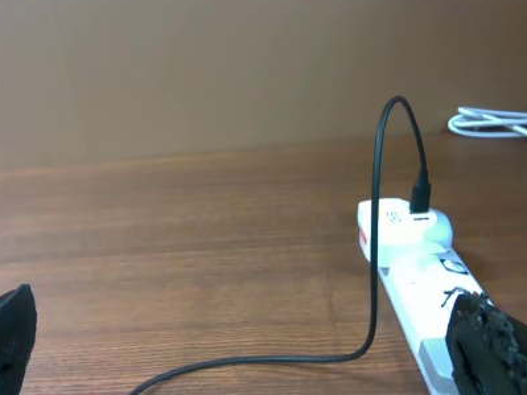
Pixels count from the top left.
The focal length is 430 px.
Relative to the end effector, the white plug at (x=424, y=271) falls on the right.
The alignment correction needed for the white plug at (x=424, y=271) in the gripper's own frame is 14 cm right and 15 cm down.
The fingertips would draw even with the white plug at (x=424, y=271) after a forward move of 19 cm.
